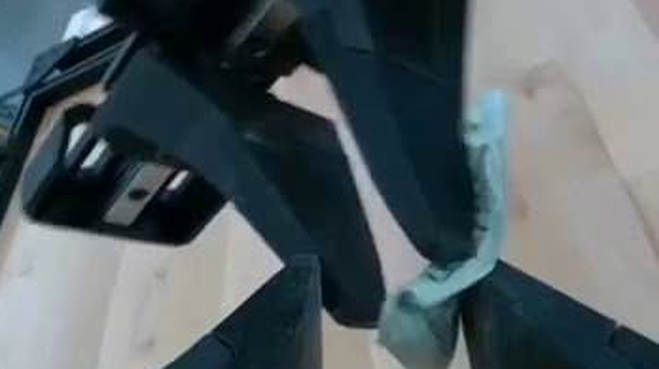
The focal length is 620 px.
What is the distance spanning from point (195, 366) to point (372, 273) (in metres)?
0.054

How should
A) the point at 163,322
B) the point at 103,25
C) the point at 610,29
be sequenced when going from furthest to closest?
the point at 103,25 > the point at 163,322 > the point at 610,29

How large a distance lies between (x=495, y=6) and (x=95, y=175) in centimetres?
32.6

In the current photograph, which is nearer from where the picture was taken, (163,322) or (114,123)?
(114,123)

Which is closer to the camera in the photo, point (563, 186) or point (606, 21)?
point (563, 186)

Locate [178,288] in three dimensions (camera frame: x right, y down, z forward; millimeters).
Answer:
(-97, 67, 399)

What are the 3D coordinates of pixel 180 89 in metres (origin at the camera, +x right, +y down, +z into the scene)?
(-0.032, -0.021, 0.133)

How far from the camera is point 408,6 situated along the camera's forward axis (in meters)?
0.115

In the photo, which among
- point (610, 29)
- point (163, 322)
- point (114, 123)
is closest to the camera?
point (114, 123)

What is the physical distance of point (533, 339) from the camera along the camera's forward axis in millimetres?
77

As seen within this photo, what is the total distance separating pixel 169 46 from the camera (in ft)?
0.489

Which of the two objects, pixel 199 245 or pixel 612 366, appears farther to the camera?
pixel 199 245

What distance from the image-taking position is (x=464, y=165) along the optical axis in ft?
0.347

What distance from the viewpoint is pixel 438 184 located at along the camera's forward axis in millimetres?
100

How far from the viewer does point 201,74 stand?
0.142 meters

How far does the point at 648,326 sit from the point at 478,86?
0.588ft

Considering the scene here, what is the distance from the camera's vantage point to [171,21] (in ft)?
0.482

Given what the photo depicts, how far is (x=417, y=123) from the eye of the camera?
103 mm

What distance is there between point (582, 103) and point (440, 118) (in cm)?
25.9

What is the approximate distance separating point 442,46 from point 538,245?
206 mm

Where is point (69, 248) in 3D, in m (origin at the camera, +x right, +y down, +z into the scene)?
(-0.206, 0.050, 0.485)

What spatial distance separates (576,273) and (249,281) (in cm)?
18.7

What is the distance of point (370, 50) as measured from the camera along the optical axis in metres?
0.104
